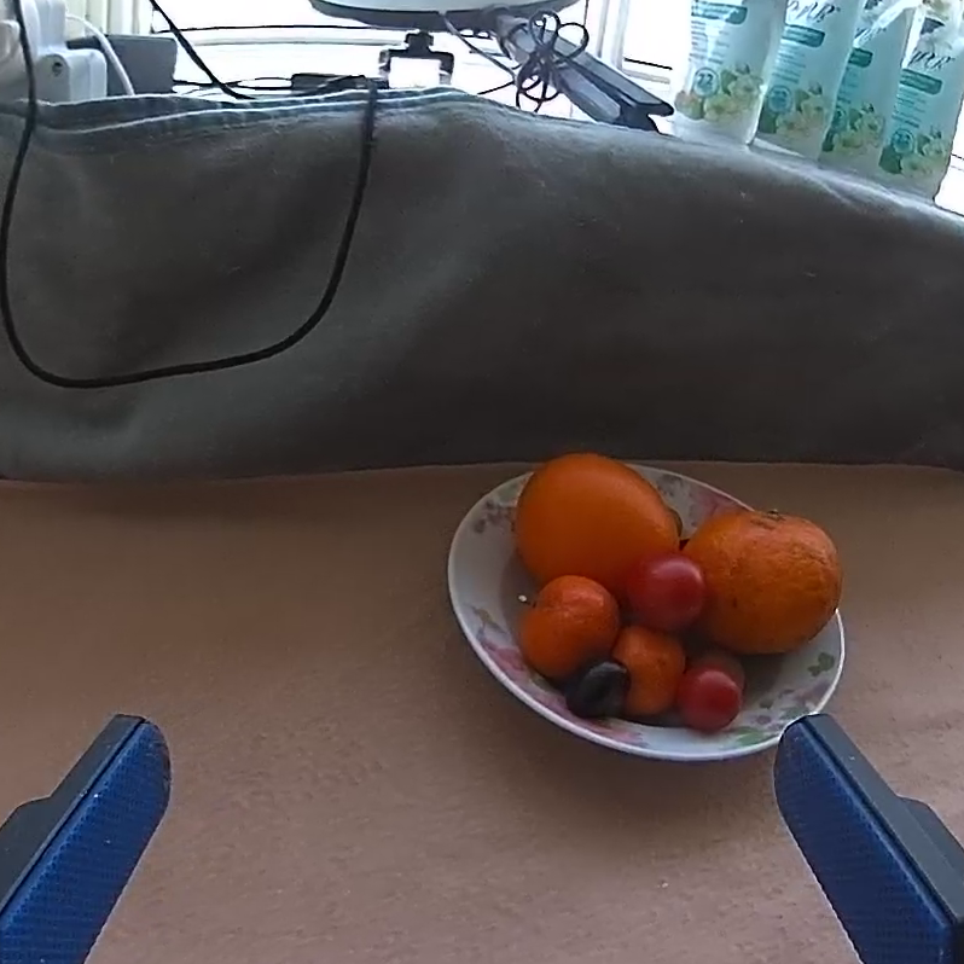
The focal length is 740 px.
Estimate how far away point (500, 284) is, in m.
0.313
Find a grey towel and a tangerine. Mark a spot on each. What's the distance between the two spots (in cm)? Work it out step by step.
Grey towel: at (550, 285), depth ~ 31.9 cm
Tangerine: at (591, 515), depth ~ 30.2 cm
Gap across the image ~ 10.3 cm
Depth gap = 31.9 - 30.2 = 1.7 cm
Straight-line distance = sqrt(gap across the image**2 + depth gap**2) = sqrt(10.3**2 + 1.7**2) = 10.4 cm
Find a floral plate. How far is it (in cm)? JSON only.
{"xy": [489, 585], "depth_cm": 31.4}
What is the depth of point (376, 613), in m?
0.318
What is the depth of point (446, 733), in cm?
27.5
